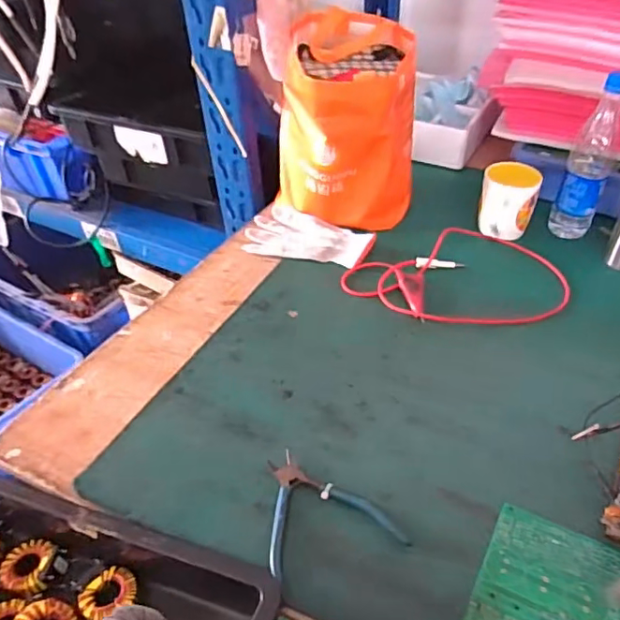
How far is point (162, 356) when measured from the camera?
0.660 metres

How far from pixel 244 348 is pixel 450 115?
0.635 m

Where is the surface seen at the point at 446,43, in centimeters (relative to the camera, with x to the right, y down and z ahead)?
(30.9, -58.0, 125.0)

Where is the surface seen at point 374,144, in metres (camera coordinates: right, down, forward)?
(0.092, -0.221, 0.765)

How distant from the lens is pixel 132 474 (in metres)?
0.539

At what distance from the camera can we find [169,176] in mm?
1104

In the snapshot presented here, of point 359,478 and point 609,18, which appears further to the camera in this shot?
point 609,18

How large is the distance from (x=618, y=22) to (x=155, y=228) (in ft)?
3.072

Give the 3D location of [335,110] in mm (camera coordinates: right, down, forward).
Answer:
(37, -246, 715)

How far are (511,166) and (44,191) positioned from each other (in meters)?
0.981

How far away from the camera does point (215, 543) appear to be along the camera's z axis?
1.546 ft

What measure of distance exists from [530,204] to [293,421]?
0.489 m

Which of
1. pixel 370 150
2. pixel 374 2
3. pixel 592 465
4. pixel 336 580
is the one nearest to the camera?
pixel 336 580

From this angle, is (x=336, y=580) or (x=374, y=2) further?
(x=374, y=2)

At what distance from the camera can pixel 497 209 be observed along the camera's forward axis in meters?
0.789

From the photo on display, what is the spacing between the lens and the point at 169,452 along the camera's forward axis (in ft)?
1.834

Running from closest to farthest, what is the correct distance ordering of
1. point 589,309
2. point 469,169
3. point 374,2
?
point 589,309, point 469,169, point 374,2

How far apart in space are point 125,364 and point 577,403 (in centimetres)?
51.5

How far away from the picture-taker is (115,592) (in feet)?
1.481

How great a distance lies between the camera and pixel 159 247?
1193 mm

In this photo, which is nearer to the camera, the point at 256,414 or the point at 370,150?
the point at 256,414

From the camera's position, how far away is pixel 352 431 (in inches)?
22.13

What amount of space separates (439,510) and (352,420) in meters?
0.139
